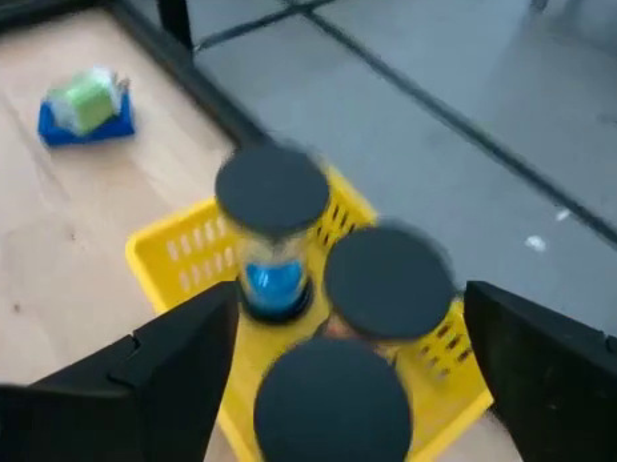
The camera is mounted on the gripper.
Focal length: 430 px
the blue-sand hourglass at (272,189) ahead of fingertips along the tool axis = 7 centimeters
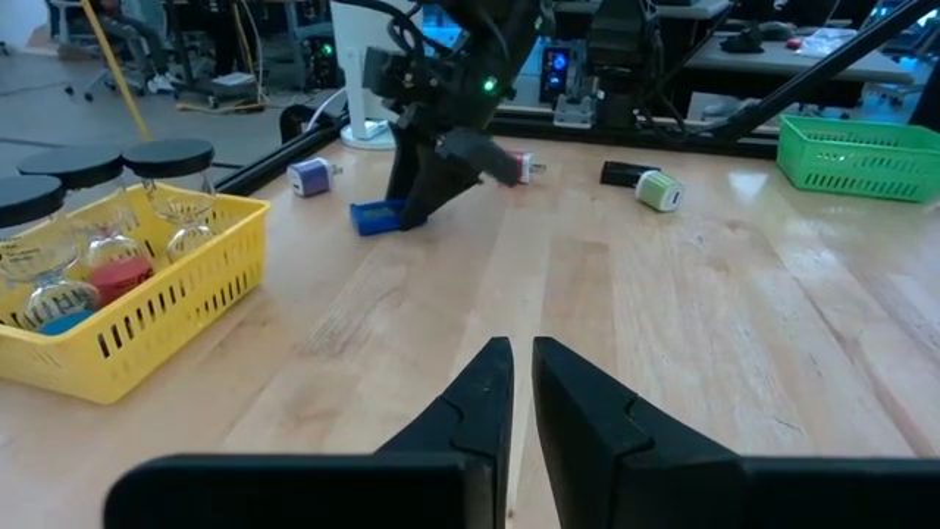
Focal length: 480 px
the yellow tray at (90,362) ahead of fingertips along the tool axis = 9 centimeters
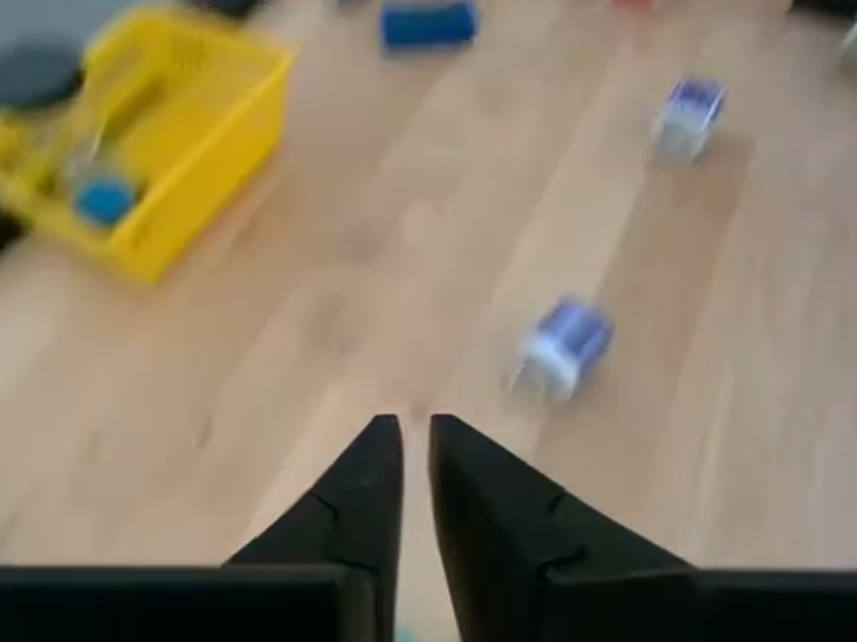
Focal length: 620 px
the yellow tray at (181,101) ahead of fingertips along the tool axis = 32 centimeters
